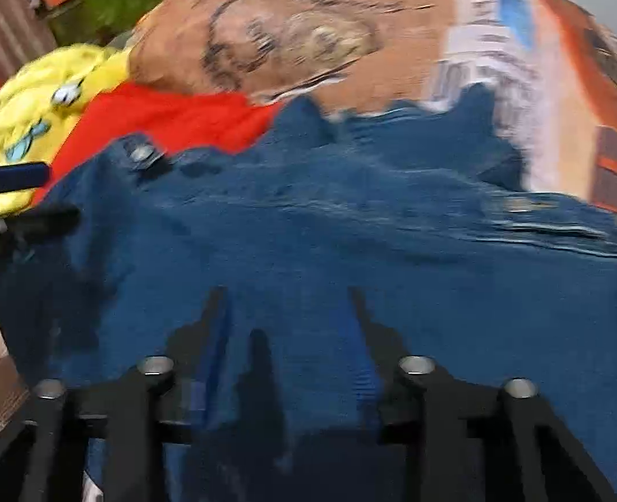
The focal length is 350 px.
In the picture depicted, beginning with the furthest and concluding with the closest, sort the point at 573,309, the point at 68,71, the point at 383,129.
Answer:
the point at 68,71, the point at 383,129, the point at 573,309

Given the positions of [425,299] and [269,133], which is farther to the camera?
[269,133]

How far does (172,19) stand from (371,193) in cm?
39.1

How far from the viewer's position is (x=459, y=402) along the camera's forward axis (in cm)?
7.3

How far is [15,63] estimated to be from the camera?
1050mm

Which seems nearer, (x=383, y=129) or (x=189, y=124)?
(x=383, y=129)

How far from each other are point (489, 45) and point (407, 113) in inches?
6.20

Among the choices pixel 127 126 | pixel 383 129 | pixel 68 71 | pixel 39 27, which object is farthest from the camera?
pixel 39 27

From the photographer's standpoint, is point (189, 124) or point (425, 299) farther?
point (189, 124)

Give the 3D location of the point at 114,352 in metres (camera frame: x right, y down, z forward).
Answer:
(-0.108, 0.061, 0.176)

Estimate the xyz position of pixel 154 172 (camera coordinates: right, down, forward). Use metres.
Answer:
(-0.125, -0.062, 0.265)

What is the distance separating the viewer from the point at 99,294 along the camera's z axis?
19.7 cm

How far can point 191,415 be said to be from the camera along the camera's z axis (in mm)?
70

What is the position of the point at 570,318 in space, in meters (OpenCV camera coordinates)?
(0.134, 0.038, 0.144)

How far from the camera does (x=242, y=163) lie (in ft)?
0.819

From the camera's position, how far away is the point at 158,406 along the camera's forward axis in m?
0.071

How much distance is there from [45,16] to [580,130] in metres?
1.843

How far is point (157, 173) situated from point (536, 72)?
37.6cm

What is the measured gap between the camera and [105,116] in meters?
0.337

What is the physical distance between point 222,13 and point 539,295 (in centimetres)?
45.3

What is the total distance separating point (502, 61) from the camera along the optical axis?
272 mm

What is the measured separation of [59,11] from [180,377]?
5.413ft

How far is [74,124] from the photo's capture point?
0.360m
